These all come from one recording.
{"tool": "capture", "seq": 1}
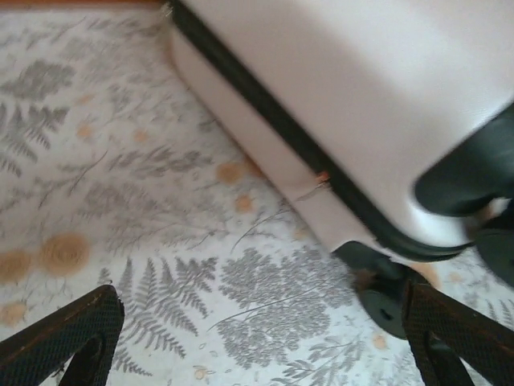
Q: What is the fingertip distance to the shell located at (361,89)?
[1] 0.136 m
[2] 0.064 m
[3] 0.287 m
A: 1
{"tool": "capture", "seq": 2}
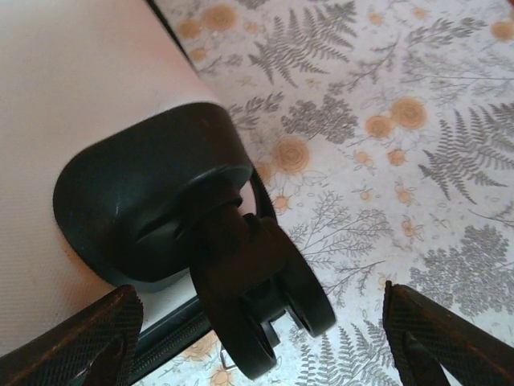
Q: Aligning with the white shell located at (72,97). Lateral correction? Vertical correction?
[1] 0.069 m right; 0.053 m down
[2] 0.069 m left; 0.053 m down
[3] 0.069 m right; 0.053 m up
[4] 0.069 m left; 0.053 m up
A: 4
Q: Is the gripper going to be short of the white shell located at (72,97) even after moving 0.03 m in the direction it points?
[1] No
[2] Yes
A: 2
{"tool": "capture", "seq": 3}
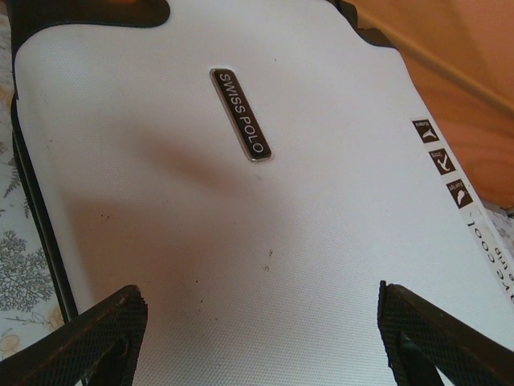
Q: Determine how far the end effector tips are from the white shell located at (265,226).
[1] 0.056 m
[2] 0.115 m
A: 1
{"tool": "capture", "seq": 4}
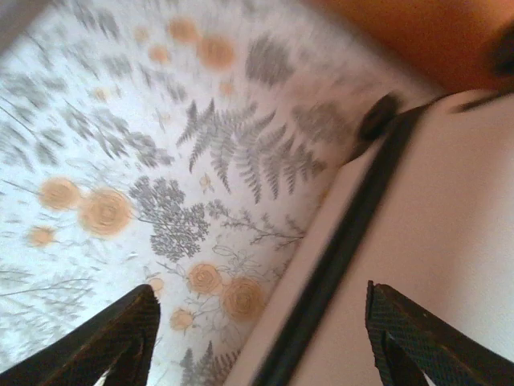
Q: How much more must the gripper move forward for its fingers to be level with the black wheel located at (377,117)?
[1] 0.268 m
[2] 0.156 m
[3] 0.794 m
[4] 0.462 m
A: 1
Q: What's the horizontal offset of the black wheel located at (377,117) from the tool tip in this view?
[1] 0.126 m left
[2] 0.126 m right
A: 2
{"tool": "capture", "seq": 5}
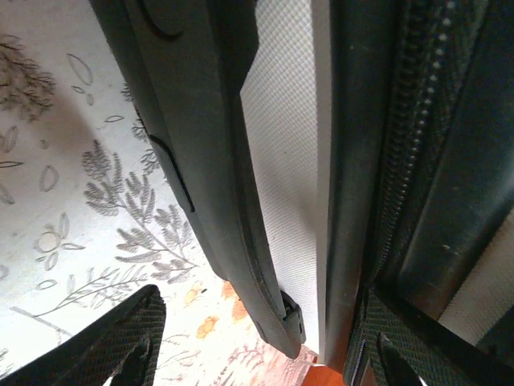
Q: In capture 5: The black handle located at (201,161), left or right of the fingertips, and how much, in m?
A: 0.014 m left.
